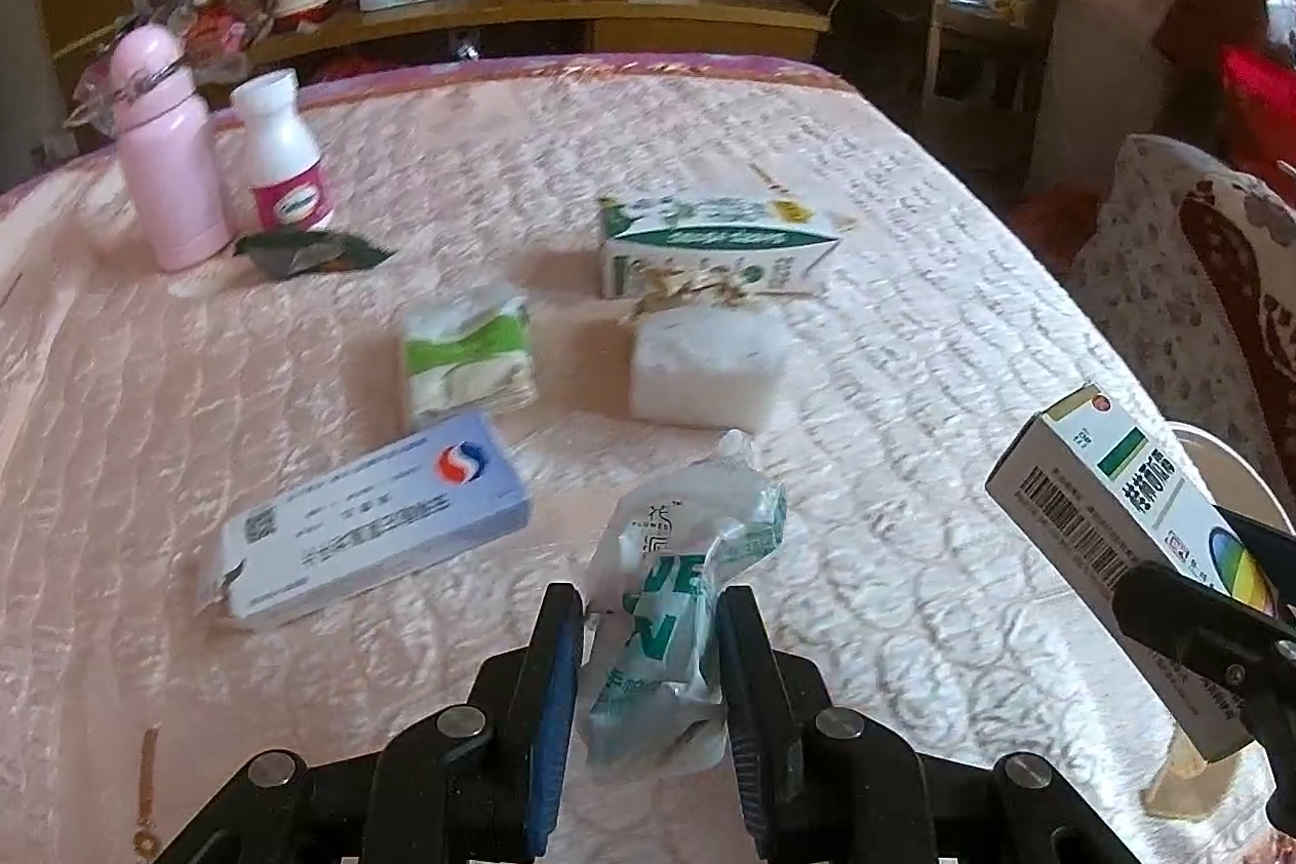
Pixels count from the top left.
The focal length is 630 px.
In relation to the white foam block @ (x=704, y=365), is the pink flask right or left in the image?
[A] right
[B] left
B

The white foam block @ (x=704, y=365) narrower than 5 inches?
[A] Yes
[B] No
A

